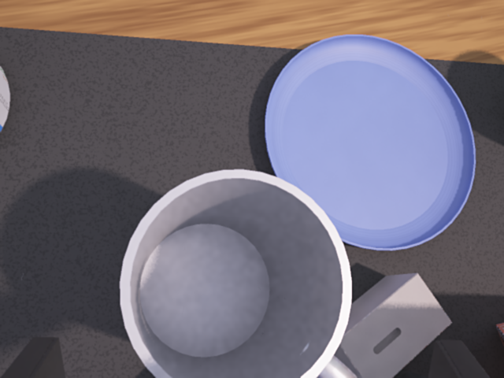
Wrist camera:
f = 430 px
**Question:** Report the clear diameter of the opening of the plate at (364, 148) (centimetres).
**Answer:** 14.3

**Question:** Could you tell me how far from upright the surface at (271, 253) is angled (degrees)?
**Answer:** 0

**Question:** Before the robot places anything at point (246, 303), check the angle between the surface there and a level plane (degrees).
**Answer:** 0

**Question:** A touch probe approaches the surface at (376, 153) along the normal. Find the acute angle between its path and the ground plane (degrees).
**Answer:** 90

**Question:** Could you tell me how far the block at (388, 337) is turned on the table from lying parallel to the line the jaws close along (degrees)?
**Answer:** 35

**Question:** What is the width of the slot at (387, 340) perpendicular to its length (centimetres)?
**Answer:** 0.4

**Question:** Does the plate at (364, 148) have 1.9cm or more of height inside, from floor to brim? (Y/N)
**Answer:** N

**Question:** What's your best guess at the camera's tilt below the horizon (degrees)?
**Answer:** 71

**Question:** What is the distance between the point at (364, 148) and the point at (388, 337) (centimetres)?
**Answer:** 11.9

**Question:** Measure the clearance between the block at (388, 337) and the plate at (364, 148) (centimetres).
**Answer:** 1.5

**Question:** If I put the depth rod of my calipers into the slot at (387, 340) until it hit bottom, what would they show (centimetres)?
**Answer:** 0.4

